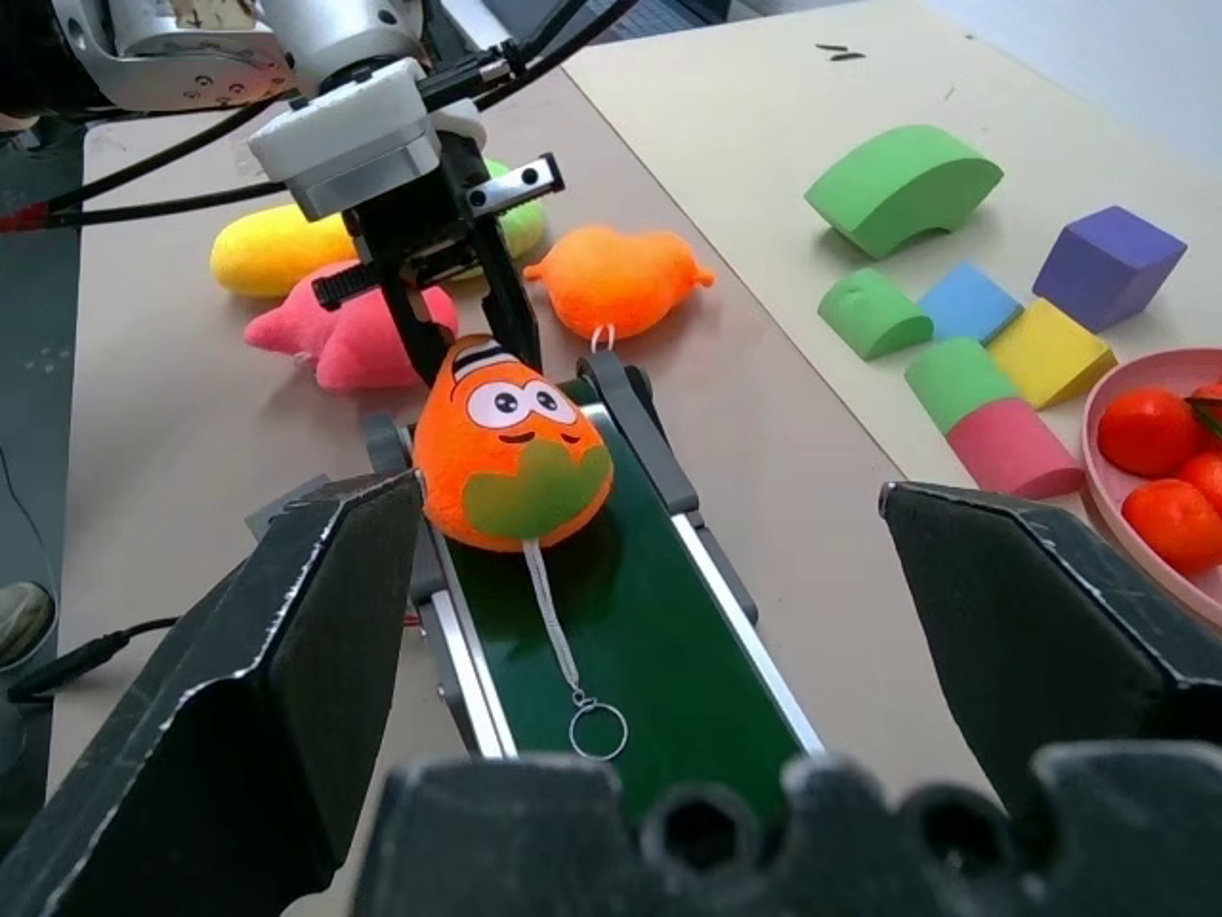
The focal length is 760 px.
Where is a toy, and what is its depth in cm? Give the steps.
Position in the image: (1110, 262)
Edge pixels: (1059, 234), (1152, 297)
Apparent span = √((1152 − 1059)² + (297 − 234)²) = 112 px
Actual span ≈ 6.7 cm
Depth = focal length × actual span ÷ apparent span = 760 × 6.7 ÷ 112 = 45.5 cm
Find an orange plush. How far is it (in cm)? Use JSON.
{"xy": [516, 467], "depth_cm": 21.8}
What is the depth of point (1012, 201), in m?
0.532
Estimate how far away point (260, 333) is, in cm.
38.0
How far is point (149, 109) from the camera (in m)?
0.301
